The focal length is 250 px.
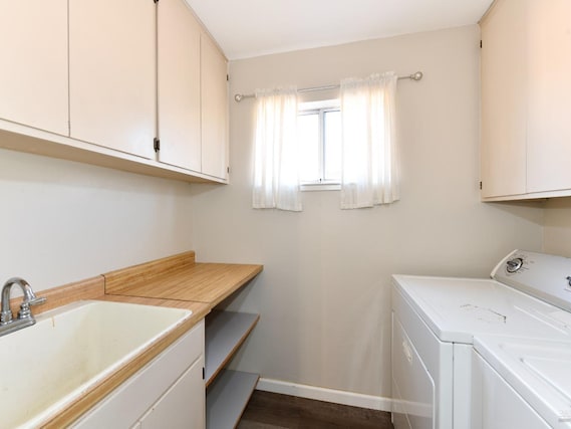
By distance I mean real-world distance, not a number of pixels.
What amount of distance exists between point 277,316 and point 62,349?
4.35 feet

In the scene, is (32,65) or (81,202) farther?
(81,202)

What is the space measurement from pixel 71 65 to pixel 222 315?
175 cm

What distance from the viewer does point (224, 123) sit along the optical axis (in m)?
1.95

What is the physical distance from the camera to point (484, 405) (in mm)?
811

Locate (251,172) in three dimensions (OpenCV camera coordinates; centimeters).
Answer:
(-28, -34, 199)

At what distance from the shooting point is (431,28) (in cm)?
174

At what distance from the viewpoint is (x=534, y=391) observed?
608 millimetres

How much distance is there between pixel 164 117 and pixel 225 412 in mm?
1739

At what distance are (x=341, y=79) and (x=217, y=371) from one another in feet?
6.61

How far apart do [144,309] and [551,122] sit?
194cm

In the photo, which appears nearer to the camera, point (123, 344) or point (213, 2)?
point (123, 344)

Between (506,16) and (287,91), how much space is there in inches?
51.1

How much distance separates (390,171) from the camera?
1.75 metres

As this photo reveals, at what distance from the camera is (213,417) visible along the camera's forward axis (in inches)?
56.4

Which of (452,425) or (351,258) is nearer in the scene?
(452,425)

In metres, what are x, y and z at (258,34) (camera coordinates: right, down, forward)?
(-0.20, -1.27, 1.74)

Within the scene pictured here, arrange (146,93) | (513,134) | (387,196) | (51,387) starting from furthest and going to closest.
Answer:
(387,196)
(513,134)
(146,93)
(51,387)

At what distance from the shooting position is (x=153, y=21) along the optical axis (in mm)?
1187

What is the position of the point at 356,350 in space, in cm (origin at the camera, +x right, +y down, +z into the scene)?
(52, 100, 185)

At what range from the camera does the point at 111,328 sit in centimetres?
106

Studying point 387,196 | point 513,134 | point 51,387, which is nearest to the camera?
point 51,387

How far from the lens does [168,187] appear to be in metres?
1.80
